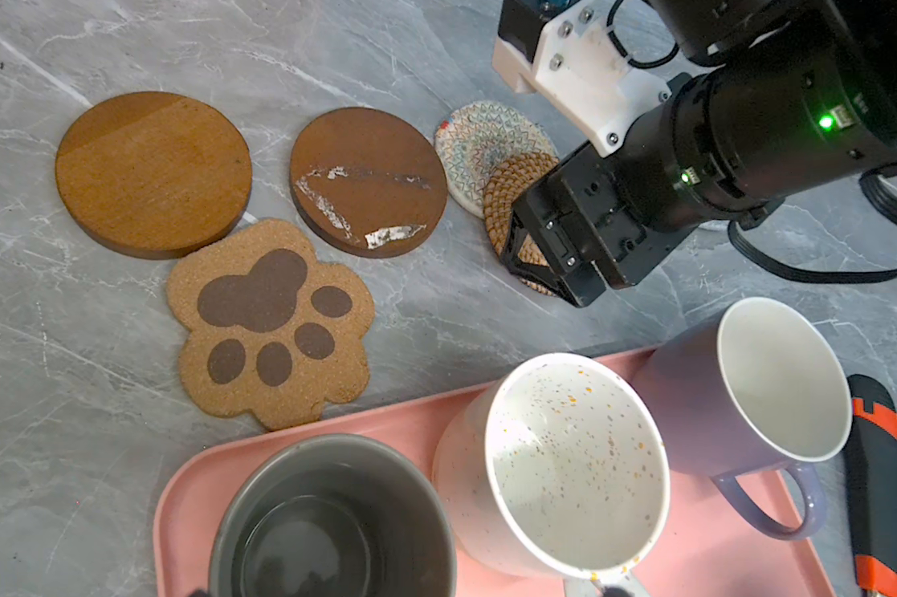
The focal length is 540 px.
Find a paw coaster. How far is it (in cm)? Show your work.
Location: (270, 326)
Endpoints: (179, 373), (363, 284)
Size in the image = √((363 − 179)² + (373 − 284)²) = 204 px
Physical size ≈ 11.6 cm
Distance from the camera = focal length × physical size ÷ size in the image = 540 × 11.6 ÷ 204 = 30.7 cm
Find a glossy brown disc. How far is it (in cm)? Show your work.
Location: (366, 180)
Endpoints: (291, 157), (445, 208)
Size in the image = √((445 − 291)² + (208 − 157)²) = 162 px
Physical size ≈ 10.8 cm
Distance from the camera = focal length × physical size ÷ size in the image = 540 × 10.8 ÷ 162 = 36.0 cm
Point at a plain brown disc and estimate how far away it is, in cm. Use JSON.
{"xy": [153, 172], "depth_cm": 32.8}
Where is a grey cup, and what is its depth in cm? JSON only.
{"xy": [332, 566], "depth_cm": 27.5}
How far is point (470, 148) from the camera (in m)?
0.410
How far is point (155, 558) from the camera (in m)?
0.251
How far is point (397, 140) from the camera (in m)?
0.386
